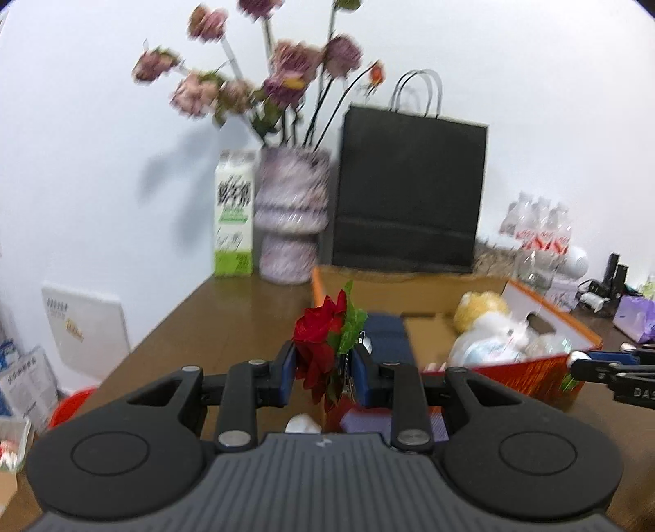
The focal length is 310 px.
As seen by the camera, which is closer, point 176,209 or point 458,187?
point 458,187

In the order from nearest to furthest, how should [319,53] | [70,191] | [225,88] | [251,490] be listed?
[251,490] < [319,53] < [225,88] < [70,191]

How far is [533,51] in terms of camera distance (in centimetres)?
45.6

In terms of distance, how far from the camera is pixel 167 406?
6.7 cm

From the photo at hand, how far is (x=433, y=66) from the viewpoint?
0.511m

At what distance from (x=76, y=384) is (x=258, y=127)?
1193 millimetres

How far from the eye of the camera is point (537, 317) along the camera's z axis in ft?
1.220

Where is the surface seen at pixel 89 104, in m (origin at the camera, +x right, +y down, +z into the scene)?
(-0.652, -0.469, 0.558)

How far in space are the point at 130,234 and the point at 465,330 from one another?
2.535 ft

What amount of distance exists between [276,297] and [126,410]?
0.441m

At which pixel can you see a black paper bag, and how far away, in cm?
[409, 188], 50.1 cm

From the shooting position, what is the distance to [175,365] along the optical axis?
29.9 cm

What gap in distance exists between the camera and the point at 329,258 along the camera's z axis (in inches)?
24.00

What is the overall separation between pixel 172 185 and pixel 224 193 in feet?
0.676

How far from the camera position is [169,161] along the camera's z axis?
0.611 metres

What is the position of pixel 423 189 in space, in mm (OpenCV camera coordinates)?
(170, -147, 499)

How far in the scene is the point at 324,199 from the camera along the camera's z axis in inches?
20.95

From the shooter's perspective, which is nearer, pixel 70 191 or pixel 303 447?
pixel 303 447

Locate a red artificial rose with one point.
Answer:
[321, 330]

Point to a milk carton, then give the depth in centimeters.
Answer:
(233, 213), 54.0 centimeters
